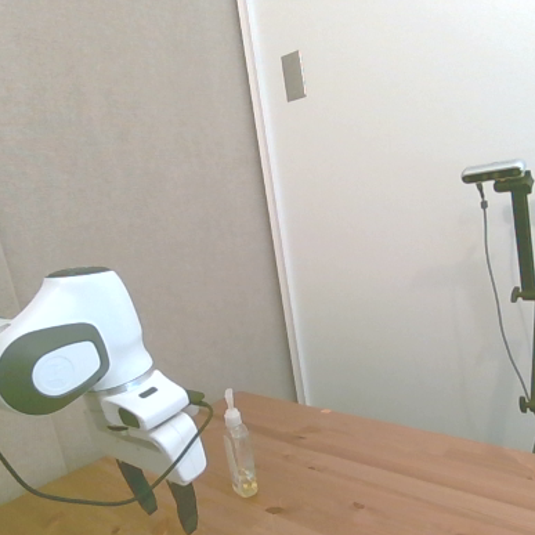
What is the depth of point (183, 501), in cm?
67.3
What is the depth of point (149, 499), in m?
0.75
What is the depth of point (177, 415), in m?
0.63
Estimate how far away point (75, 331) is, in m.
0.56
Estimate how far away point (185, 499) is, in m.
0.68
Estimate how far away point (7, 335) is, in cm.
53.3
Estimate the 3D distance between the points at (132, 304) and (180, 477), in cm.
20.4
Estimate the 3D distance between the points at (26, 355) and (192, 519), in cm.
29.9
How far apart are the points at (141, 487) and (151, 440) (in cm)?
13.7
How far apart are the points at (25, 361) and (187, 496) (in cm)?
26.2
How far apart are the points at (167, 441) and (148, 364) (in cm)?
9.8
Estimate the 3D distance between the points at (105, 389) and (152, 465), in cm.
11.0
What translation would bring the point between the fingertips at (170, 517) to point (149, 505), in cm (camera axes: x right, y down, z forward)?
-3.4, -1.0, 2.1
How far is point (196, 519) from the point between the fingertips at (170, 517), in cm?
5.0
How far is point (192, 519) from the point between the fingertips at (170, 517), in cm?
5.1
